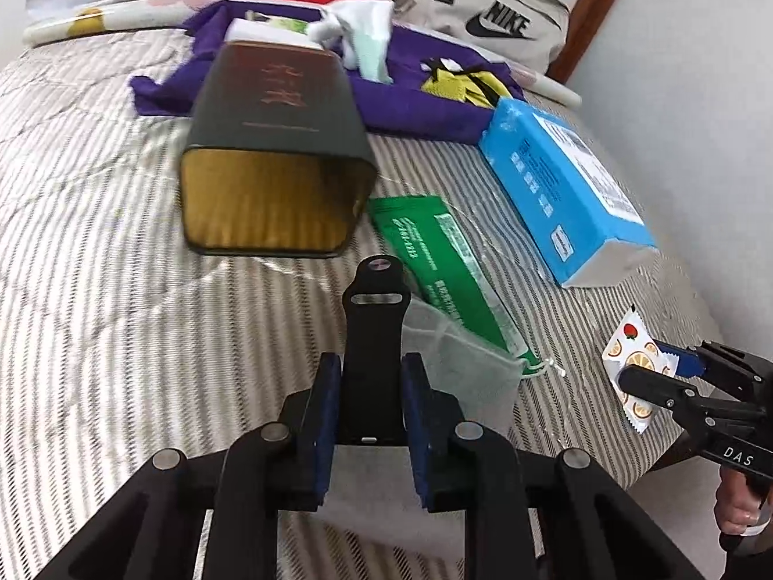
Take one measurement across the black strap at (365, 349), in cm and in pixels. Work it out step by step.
Real size ≈ 1.9 cm
Opposite edges: (345, 348), (401, 351)
Size in the image = sqrt((401 - 345)^2 + (351 - 348)^2) = 56 px
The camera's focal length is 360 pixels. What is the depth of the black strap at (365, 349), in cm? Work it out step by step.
Distance from the camera = focal length * real size / size in the image = 360 * 1.9 / 56 = 12.2 cm
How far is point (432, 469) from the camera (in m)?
0.067
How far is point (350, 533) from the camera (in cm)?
10.9
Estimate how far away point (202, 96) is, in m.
0.132
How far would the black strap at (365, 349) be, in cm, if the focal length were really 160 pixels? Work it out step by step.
Distance from the camera = focal length * real size / size in the image = 160 * 1.9 / 56 = 5.4 cm
